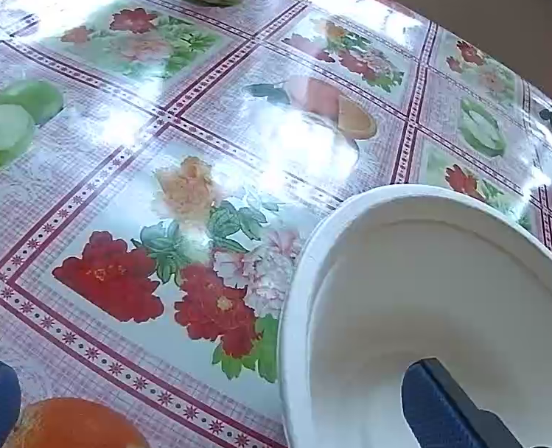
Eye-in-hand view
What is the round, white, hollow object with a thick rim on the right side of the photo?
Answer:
A bowl
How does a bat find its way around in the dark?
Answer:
Most bats use echolocation, making high-pitched calls and listening for the echoes.
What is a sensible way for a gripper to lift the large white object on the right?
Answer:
Pinch it gently by the rim and keep it level as it rises.
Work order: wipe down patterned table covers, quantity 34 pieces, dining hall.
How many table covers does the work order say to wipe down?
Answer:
34 pieces
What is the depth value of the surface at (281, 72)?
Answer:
29.1 cm
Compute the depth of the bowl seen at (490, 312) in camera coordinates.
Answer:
17.4 cm
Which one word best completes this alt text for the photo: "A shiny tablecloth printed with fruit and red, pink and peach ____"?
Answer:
Flowers
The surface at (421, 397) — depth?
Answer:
10.7 cm
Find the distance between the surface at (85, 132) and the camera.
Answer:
20.0 cm
